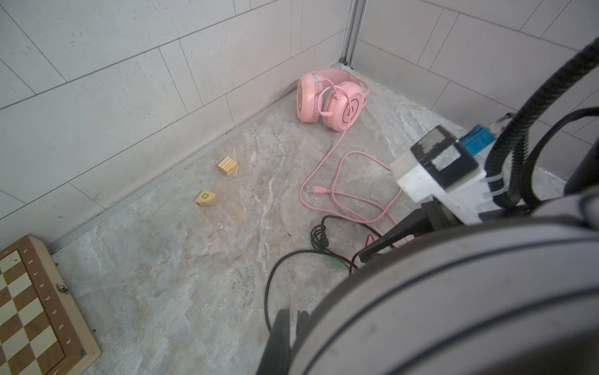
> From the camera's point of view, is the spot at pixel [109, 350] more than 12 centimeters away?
Yep.
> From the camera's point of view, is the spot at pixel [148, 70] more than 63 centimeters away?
Nope.
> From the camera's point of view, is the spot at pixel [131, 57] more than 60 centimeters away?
Nope.
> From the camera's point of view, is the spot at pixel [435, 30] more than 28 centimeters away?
Yep.
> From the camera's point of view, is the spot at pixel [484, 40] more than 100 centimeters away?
Nope.
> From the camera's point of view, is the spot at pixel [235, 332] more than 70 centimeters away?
Nope.
